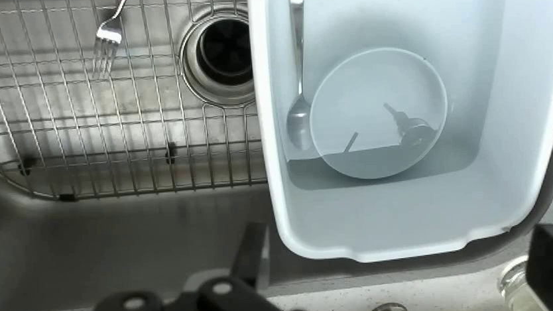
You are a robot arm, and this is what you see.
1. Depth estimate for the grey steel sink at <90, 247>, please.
619 millimetres.
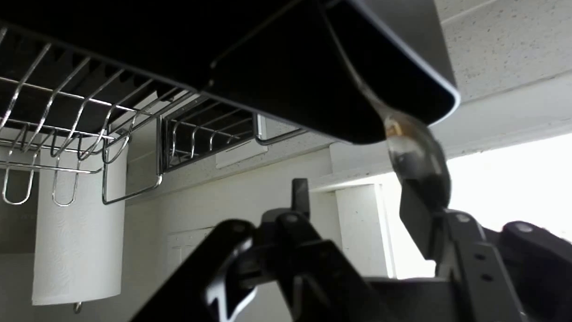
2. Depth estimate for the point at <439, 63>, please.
118 millimetres.
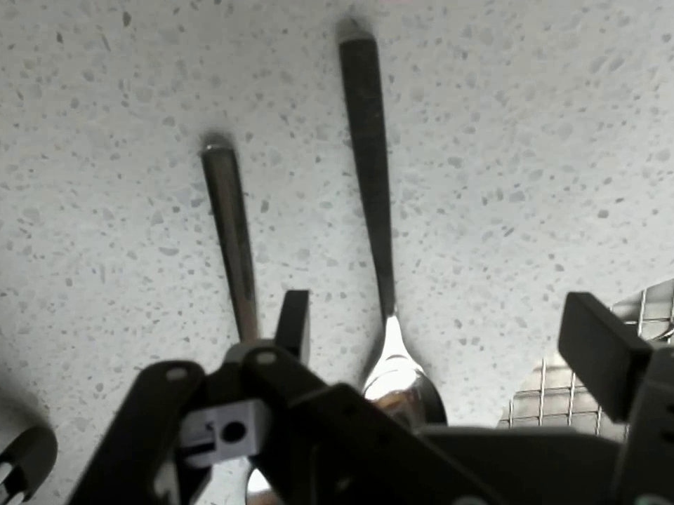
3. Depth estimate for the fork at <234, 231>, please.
173 millimetres.
